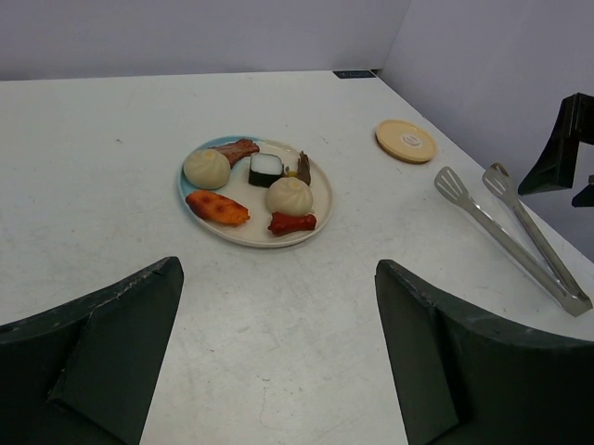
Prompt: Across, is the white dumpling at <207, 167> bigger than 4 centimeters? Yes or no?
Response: yes

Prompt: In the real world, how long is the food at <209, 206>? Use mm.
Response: 78 millimeters

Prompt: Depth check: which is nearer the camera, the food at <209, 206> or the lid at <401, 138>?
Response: the food

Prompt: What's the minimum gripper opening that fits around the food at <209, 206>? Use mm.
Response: 31 millimeters

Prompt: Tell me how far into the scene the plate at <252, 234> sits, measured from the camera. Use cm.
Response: 44 centimeters

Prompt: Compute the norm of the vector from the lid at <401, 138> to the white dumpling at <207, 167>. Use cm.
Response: 38 centimeters

